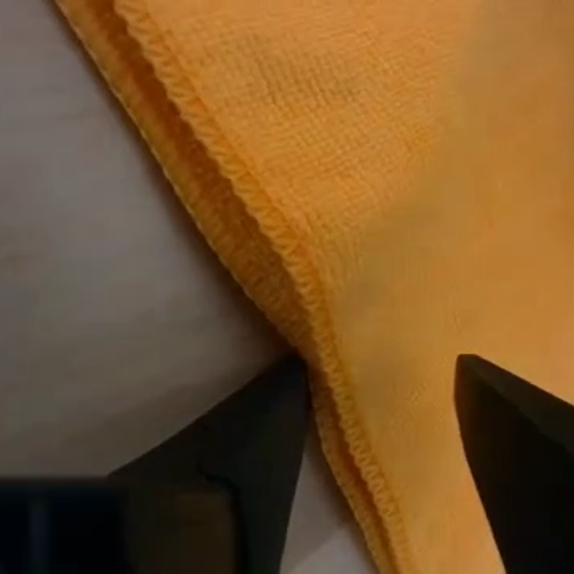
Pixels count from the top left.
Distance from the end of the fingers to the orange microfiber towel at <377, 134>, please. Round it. around 0.05 m
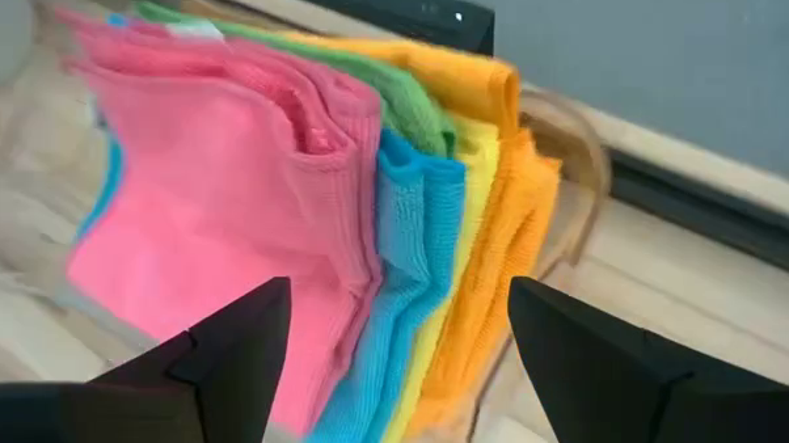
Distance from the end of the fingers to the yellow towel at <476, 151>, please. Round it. around 0.07 m
